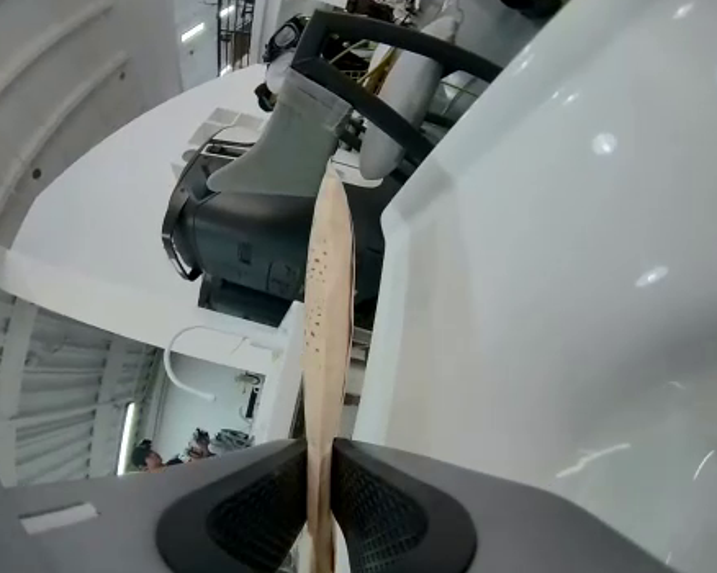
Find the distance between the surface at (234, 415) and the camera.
~3.313 m
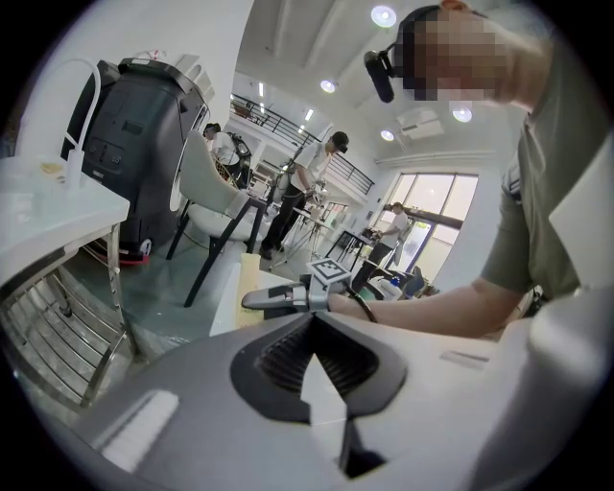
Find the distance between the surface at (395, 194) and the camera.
~5.168 m
